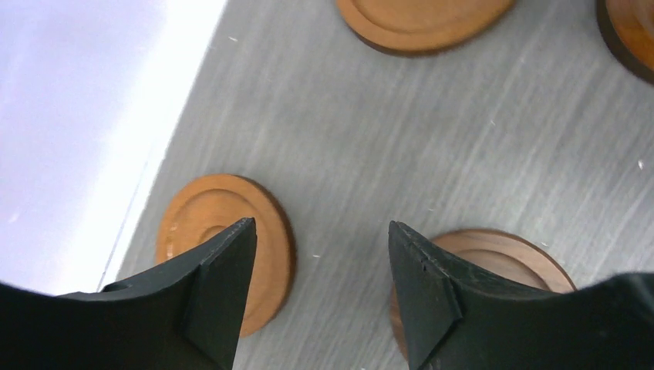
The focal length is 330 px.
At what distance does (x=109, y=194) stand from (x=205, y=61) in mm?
129

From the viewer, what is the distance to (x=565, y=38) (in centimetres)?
16.1

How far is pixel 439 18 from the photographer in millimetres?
175

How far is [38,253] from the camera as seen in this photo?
9.37 inches

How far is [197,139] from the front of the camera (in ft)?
0.796

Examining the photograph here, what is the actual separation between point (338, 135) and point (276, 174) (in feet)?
0.158

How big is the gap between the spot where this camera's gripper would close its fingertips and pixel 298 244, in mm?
65

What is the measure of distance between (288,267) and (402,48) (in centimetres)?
14.2

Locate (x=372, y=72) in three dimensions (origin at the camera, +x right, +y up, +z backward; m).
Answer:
(0.027, 0.068, -0.196)

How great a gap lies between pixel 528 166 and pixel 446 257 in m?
0.097

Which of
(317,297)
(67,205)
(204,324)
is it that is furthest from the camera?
(67,205)

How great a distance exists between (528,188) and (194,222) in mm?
206

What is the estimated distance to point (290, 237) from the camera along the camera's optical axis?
207mm

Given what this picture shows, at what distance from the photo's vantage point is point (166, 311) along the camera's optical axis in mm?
68

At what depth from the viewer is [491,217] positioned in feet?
0.557

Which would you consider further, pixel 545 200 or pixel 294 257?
pixel 294 257

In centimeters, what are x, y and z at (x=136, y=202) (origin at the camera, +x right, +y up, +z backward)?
(-15.1, -1.2, -26.3)

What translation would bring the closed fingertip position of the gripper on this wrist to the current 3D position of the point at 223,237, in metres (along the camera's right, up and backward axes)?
(-0.034, 0.000, 0.031)

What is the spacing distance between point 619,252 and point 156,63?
11.72 inches

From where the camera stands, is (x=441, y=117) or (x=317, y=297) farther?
(x=317, y=297)

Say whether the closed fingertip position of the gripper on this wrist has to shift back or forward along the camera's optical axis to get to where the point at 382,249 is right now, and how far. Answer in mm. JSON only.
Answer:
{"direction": "forward", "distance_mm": 41}

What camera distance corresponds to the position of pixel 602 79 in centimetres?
15.5

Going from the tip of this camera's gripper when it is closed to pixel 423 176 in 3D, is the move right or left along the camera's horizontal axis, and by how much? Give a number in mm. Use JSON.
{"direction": "right", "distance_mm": 55}

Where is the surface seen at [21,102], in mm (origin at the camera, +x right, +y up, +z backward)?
(-175, 48, -189)

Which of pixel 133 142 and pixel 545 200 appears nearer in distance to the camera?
pixel 545 200

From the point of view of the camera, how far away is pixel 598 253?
0.500 ft

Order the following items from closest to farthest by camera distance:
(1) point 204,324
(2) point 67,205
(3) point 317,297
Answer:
(1) point 204,324, (3) point 317,297, (2) point 67,205
